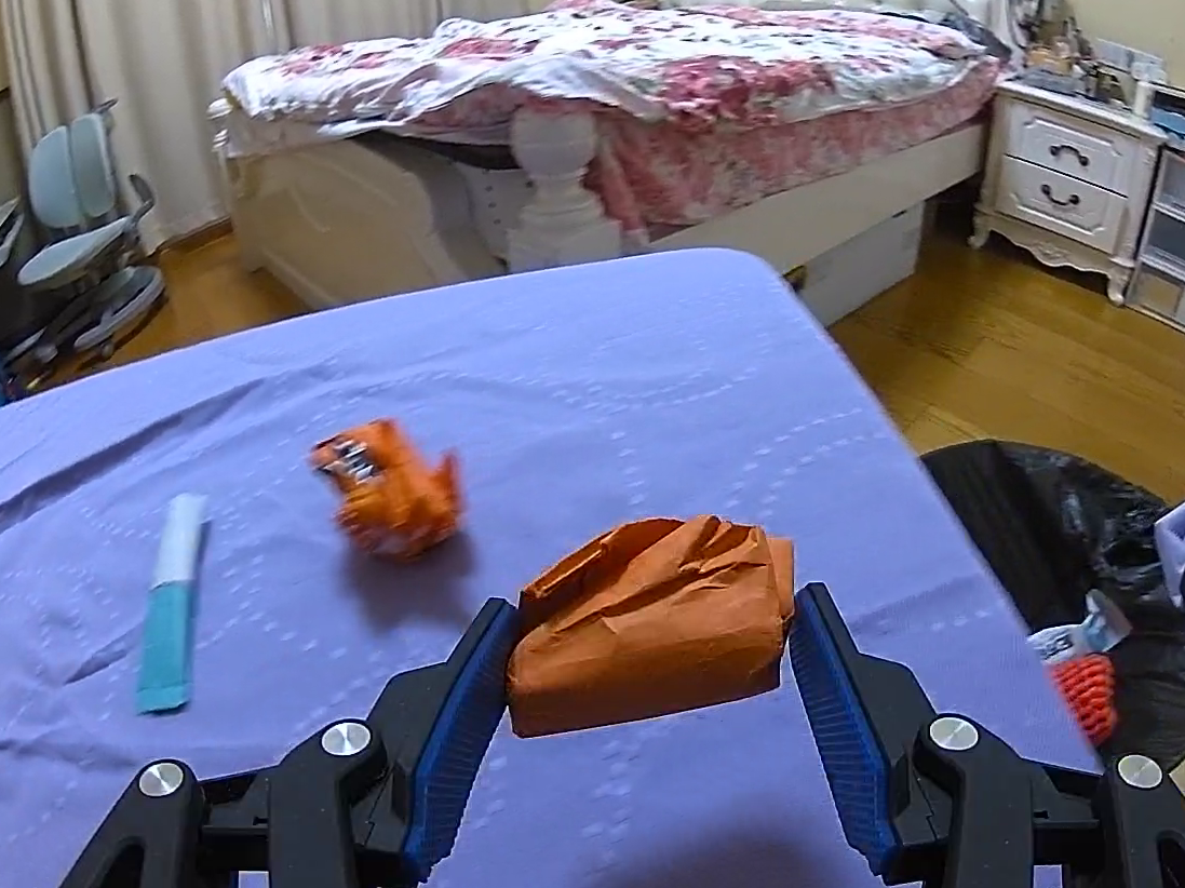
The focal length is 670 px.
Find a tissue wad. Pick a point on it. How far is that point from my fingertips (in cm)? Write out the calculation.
Where the fingertips would meet: pixel (648, 618), depth ~ 13.1 cm
Tissue wad: pixel (665, 614), depth ~ 10.8 cm
Ahead = object depth - fingertip depth = 10.8 - 13.1 = -2.3 cm
Right of the fingertips ~ 0.3 cm
Down from the fingertips ~ -0.7 cm
Distance = sqrt(ahead**2 + right**2 + down**2) = sqrt((-2.3)**2 + 0.3**2 + (-0.7)**2) = 2.4 cm
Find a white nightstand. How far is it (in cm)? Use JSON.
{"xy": [1067, 185], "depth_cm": 157.1}
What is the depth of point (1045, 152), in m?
1.57
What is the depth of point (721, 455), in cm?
24.7
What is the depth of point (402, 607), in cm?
20.2
